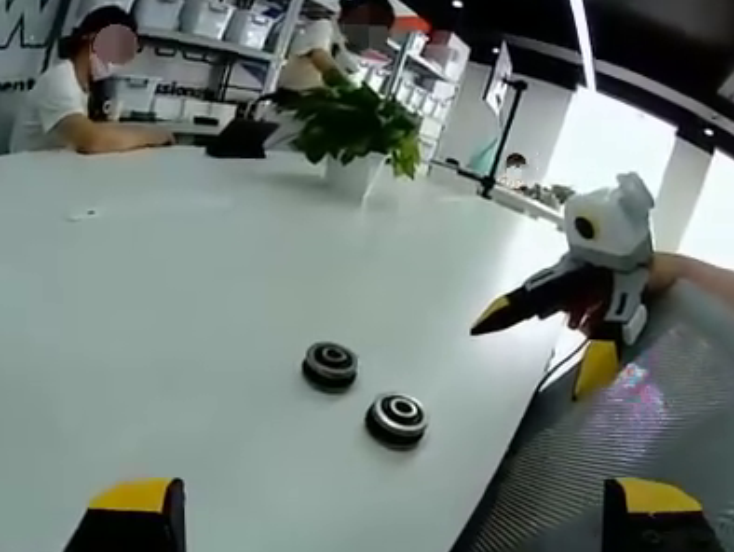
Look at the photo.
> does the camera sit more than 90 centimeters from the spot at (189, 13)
yep
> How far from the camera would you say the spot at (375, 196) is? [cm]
110.4 centimeters
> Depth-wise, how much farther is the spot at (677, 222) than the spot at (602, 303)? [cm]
390.7 centimeters
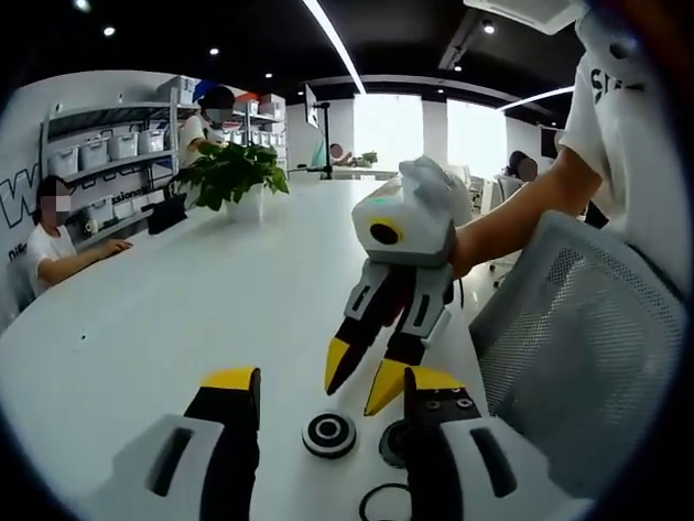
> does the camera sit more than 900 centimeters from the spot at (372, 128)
nope
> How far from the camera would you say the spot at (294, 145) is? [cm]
516.6 centimeters
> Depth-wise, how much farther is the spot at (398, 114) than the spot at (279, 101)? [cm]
68.0 centimeters
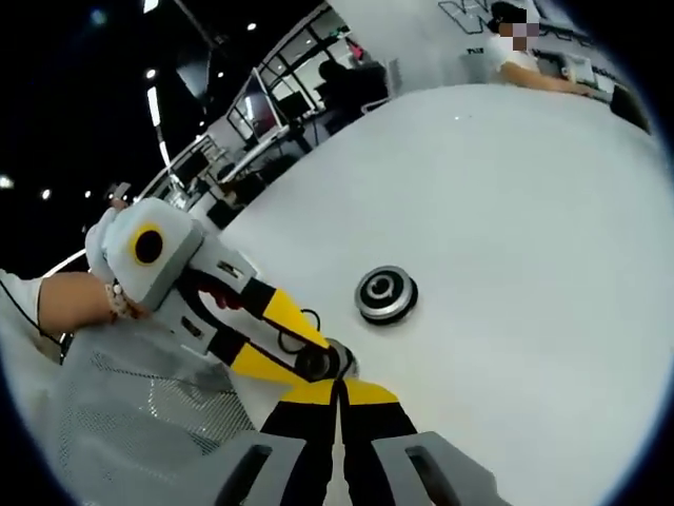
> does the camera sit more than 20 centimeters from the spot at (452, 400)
nope
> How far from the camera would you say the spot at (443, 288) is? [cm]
14.6 centimeters
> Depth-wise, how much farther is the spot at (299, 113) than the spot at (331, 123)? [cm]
40.2 centimeters
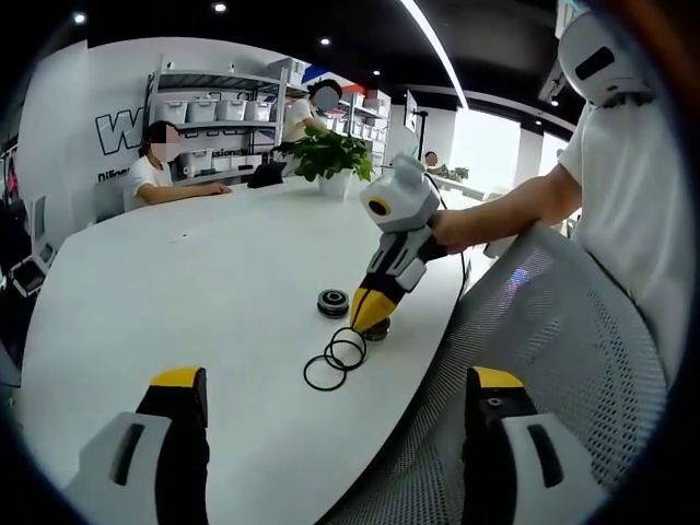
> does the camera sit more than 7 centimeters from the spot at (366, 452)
yep
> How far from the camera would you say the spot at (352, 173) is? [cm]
92.6 centimeters
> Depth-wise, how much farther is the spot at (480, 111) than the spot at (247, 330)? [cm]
357.8 centimeters
